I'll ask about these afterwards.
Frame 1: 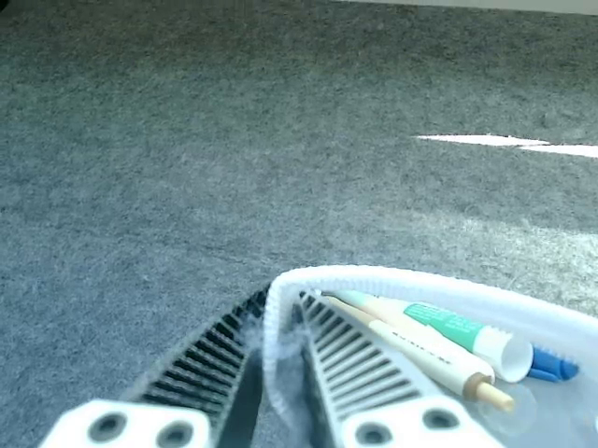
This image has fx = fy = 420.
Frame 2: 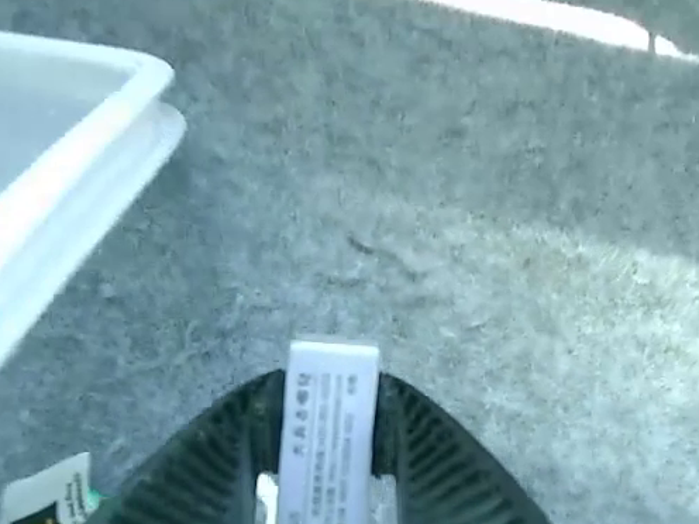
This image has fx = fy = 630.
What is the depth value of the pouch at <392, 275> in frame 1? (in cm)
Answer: 9.9
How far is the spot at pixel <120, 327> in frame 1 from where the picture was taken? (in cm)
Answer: 29.9
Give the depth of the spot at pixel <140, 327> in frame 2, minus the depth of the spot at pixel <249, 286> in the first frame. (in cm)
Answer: -7.7
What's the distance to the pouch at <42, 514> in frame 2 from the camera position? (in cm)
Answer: 21.8
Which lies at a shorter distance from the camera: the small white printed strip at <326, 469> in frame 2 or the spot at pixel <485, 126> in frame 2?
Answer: small white printed strip at <326, 469> in frame 2
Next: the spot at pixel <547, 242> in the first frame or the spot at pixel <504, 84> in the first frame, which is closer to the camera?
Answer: spot at pixel <547, 242> in the first frame
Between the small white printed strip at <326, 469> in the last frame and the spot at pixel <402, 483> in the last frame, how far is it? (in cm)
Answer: 2.2
